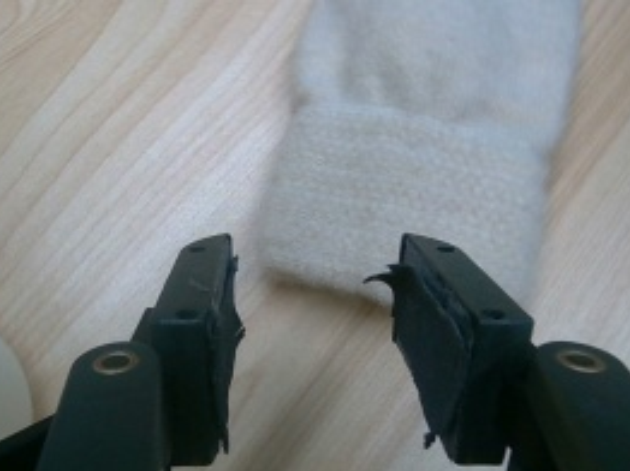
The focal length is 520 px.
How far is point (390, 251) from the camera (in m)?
0.14
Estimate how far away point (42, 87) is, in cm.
17.7
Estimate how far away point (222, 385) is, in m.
0.09
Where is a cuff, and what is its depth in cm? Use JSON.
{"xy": [402, 210], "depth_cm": 14.6}
